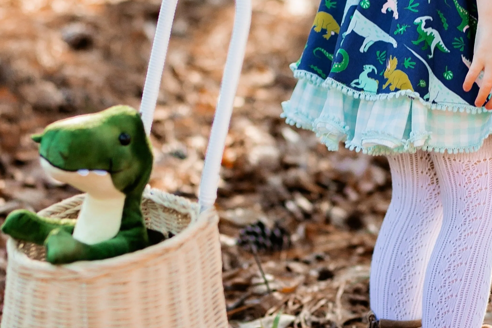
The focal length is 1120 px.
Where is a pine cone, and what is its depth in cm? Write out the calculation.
Position in the image: (264, 238)
Endpoints: (239, 236), (290, 238)
Apparent size = sqrt((290 - 239)^2 + (238 - 236)^2) = 51 px
Actual size ≈ 7.6 cm
Distance from the camera = focal length * actual size / apparent size = 1120 * 7.6 / 51 = 166.9 cm
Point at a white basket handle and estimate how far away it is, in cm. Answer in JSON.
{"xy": [231, 57], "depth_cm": 101.5}
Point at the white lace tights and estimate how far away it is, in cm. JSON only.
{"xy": [442, 238], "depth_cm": 118.2}
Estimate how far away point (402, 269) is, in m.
1.24
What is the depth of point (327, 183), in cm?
188.9
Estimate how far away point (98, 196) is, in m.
1.01
